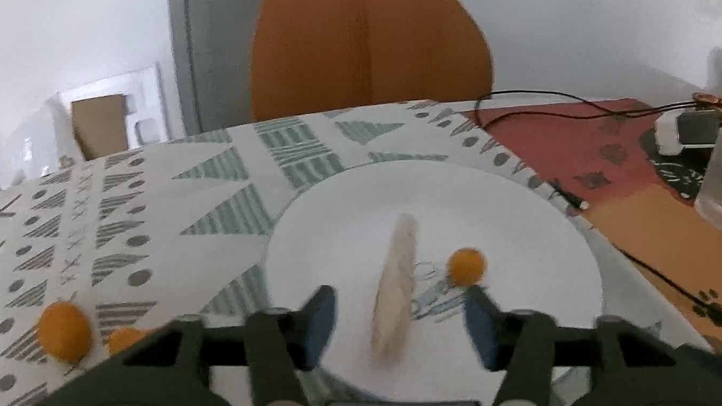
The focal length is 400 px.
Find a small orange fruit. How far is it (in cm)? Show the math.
Location: (465, 264)
Opposite edges: (446, 268), (486, 268)
Apparent size = 486 - 446 = 40 px
Real size ~ 2.5 cm
Distance from the camera = focal length * real size / apparent size = 400 * 2.5 / 40 = 25.0 cm
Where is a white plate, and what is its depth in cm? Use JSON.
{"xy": [541, 227], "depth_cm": 26.8}
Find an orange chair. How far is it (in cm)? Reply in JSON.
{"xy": [367, 40], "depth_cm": 69.8}
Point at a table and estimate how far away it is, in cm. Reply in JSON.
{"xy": [155, 185], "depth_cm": 31.1}
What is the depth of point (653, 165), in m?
0.445
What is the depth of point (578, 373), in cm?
20.3
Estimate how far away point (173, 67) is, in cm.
128.4
